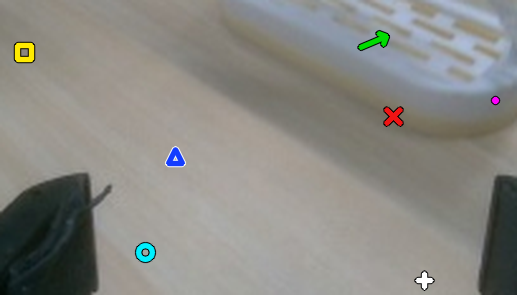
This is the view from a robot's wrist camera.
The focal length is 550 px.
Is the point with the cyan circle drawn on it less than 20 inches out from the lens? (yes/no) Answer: Yes.
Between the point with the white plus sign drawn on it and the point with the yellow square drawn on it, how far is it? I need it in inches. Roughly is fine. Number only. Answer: 10
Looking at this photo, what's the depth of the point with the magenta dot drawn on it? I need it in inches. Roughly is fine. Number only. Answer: 8
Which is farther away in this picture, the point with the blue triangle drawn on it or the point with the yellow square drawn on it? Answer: point with the yellow square drawn on it
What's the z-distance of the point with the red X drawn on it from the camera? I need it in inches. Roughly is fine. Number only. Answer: 9
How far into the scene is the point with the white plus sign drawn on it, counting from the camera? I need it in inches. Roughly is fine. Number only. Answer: 7
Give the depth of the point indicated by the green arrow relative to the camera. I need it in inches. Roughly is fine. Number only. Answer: 10
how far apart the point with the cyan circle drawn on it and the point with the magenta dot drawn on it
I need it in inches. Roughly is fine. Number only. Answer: 6
